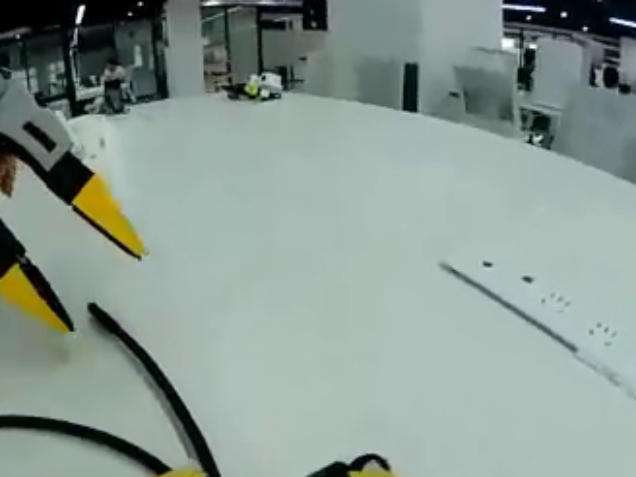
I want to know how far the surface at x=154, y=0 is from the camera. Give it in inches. About 208.4 inches.
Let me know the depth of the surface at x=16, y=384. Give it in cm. About 16.9 centimetres.
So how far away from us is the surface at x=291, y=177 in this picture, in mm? About 496 millimetres.
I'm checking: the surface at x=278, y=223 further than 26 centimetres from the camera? Yes.
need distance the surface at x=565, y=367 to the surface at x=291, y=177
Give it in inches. About 14.8 inches.
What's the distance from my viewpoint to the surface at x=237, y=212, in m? About 0.391 metres.
